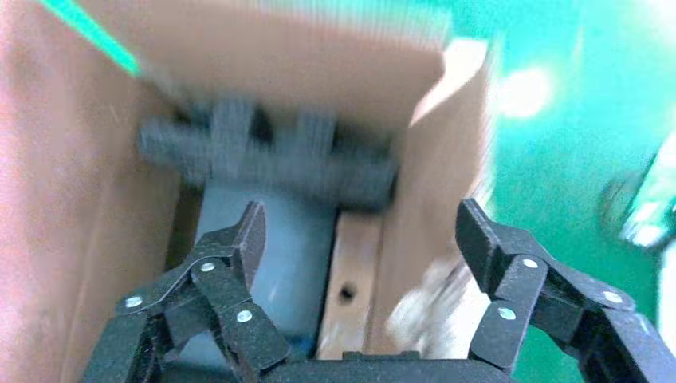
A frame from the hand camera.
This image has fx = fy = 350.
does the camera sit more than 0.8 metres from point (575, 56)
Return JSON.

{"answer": false}

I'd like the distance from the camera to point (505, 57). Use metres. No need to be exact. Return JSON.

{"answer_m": 0.36}

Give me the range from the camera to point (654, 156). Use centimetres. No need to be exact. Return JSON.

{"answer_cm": 37}

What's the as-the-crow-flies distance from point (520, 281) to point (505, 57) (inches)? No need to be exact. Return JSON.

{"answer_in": 13}

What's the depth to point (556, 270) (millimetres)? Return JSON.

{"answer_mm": 107}

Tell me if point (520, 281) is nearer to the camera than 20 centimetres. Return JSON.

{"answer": true}

